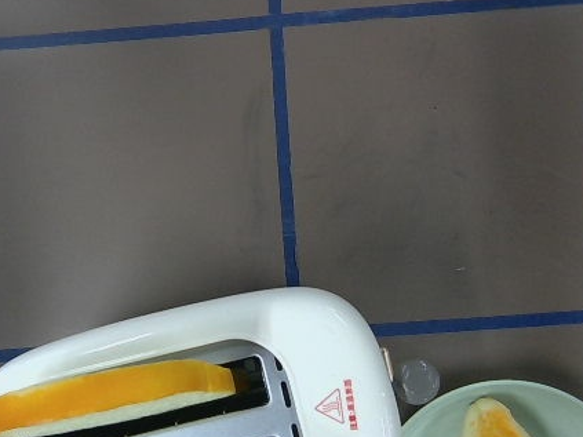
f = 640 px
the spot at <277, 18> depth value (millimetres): 494
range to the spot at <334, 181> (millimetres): 491
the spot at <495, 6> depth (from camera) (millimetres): 499
